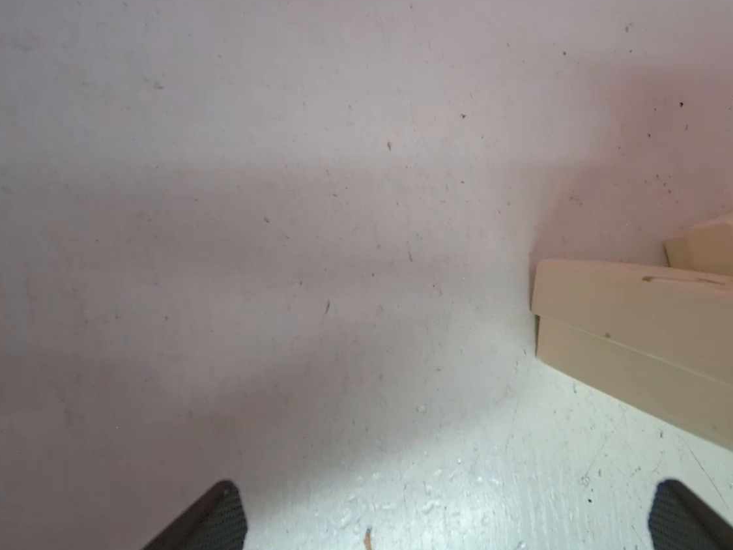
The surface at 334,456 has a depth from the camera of 14.3 cm.
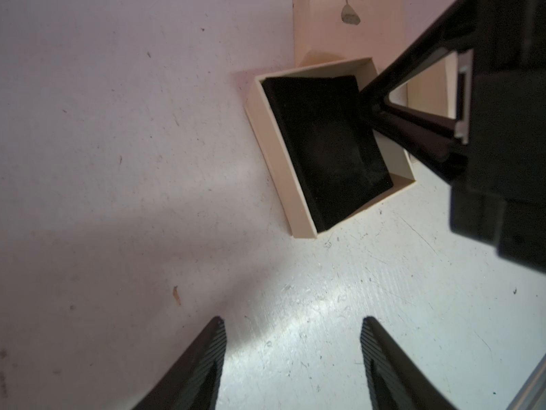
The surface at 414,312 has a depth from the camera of 17.3 cm.
